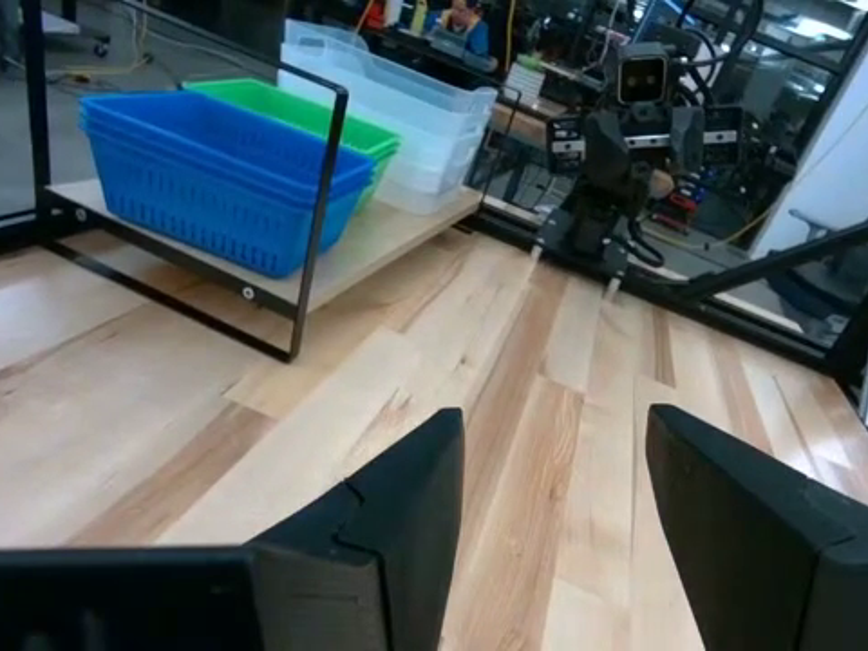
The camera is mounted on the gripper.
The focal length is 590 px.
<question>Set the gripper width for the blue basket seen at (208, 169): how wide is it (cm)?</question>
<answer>14.7 cm</answer>
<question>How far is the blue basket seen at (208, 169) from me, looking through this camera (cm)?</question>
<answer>34.8 cm</answer>
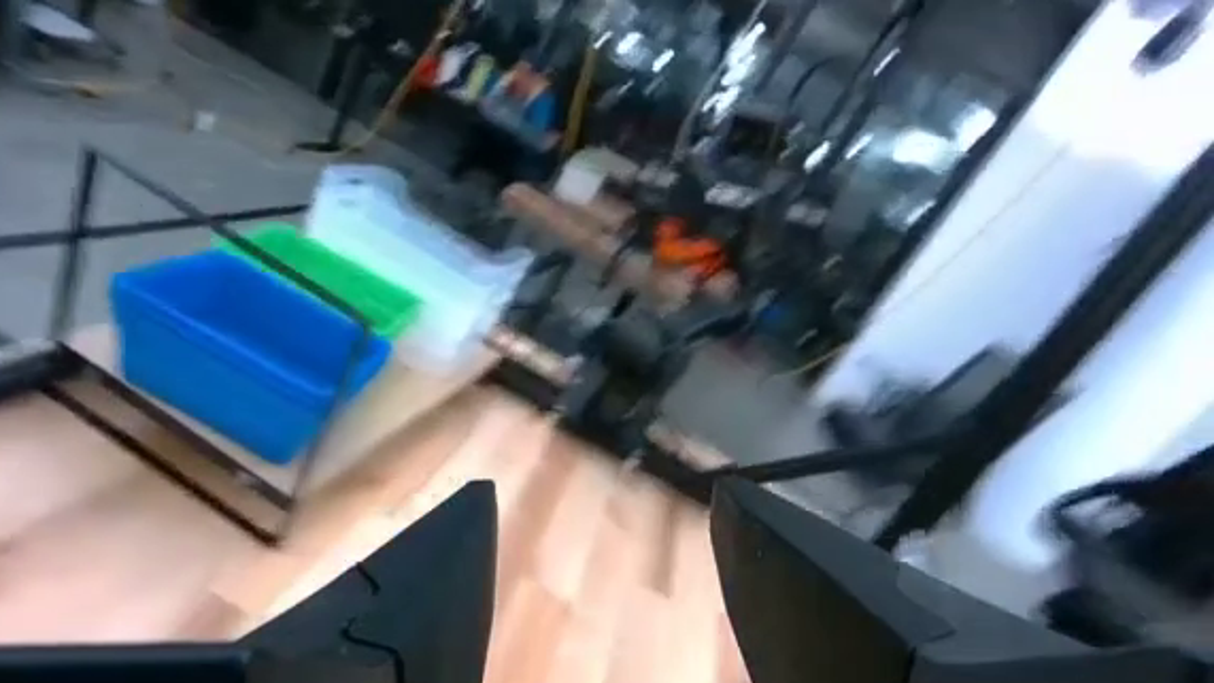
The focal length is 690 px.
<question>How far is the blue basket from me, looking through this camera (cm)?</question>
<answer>41.6 cm</answer>
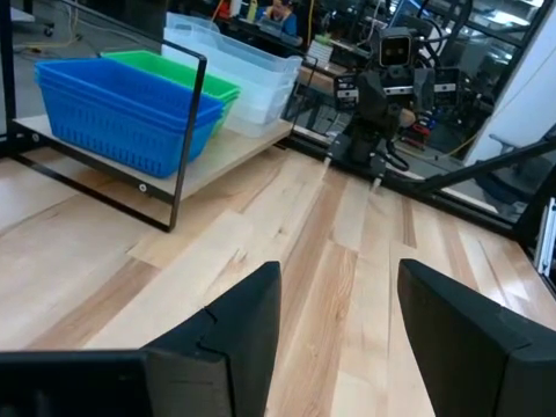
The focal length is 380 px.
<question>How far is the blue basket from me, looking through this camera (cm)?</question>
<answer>34.8 cm</answer>
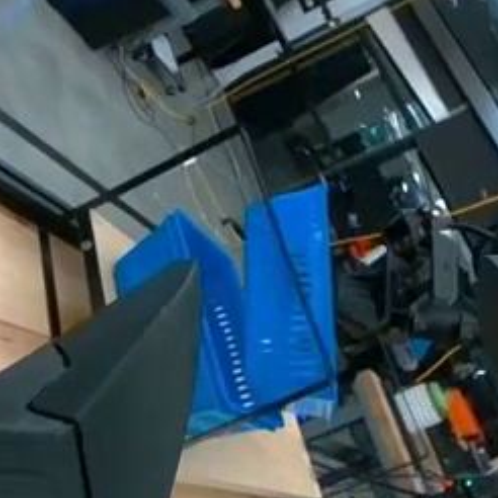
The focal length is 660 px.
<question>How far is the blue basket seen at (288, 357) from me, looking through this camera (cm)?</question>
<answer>38.8 cm</answer>
